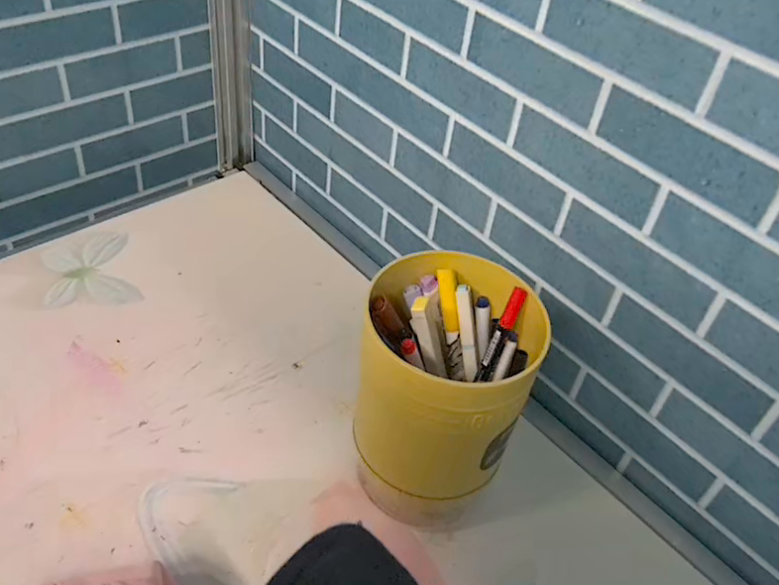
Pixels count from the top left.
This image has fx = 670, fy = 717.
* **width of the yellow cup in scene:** 10.2 cm
